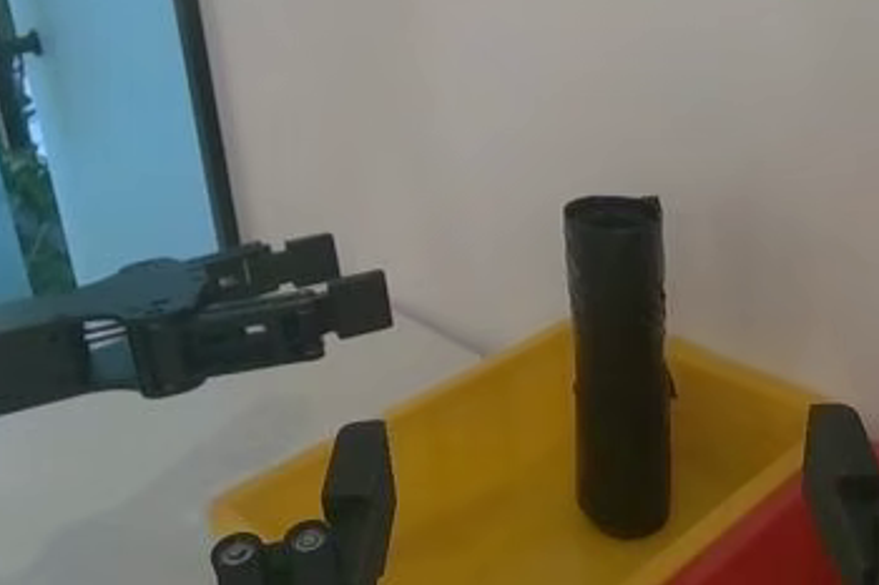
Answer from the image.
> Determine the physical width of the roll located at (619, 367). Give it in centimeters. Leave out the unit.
4.2
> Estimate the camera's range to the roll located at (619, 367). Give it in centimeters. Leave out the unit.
43.8
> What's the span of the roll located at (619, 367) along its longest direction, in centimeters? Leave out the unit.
16.2
